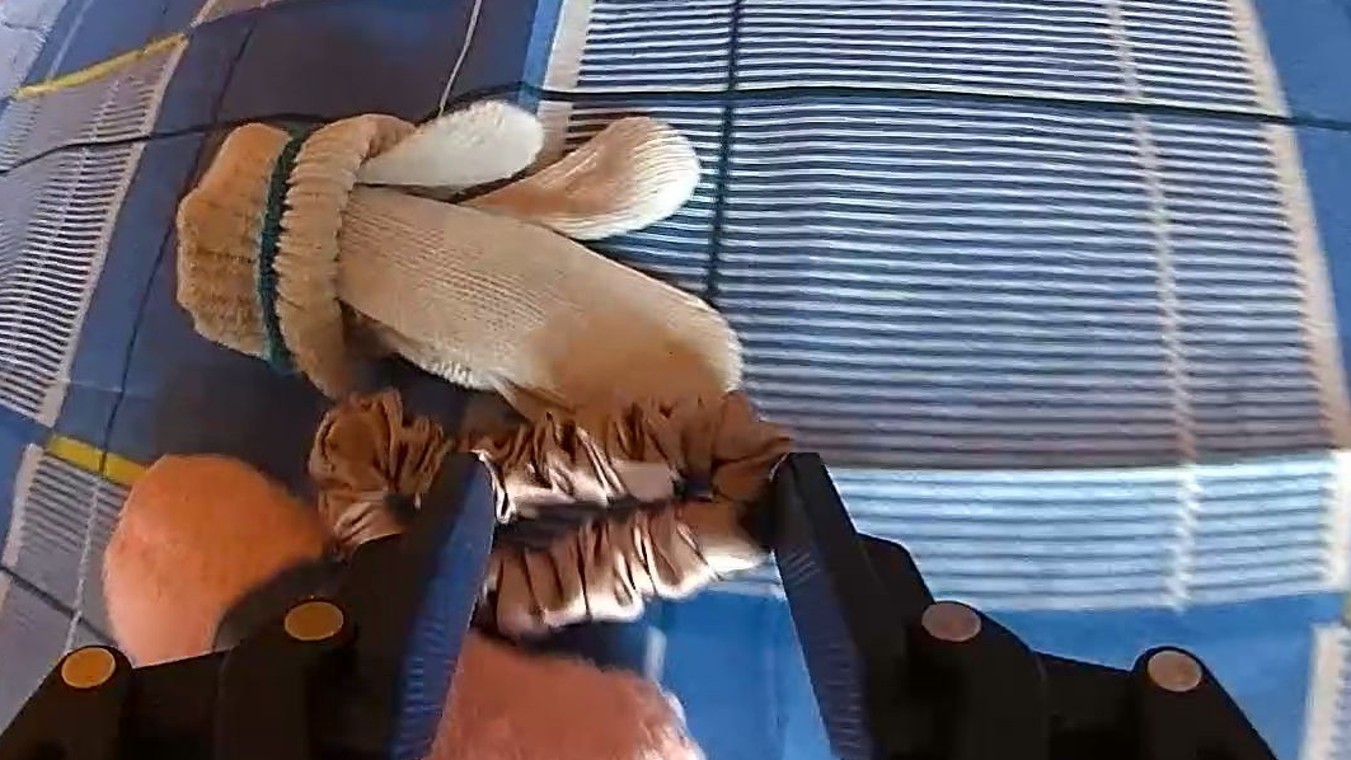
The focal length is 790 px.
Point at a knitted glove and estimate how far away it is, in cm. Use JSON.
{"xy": [325, 249], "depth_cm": 13.4}
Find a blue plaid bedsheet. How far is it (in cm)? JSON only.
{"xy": [1180, 203], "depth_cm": 13.2}
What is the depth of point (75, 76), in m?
0.288
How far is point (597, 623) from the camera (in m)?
0.130
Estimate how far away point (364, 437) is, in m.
0.128
